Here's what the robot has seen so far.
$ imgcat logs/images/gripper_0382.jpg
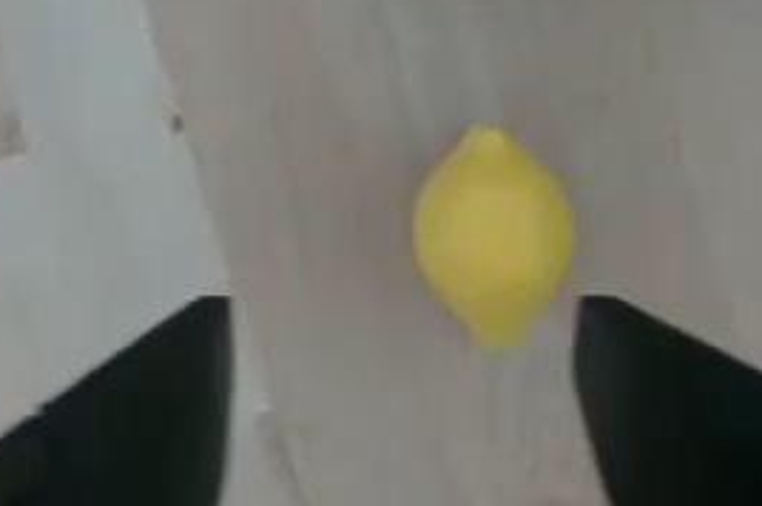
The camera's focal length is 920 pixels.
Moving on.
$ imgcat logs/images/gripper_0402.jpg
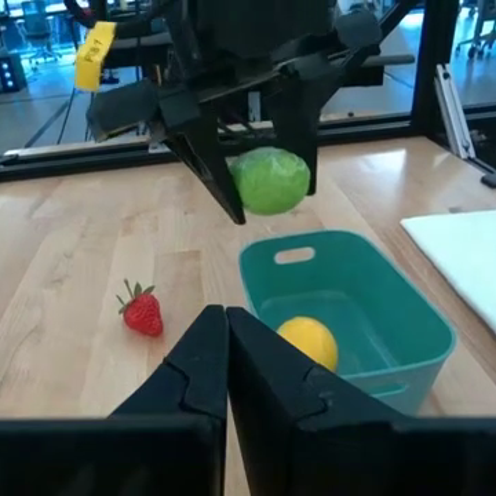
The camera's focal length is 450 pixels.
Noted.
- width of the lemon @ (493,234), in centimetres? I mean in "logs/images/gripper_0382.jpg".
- The lemon @ (493,234): about 4.5 cm.
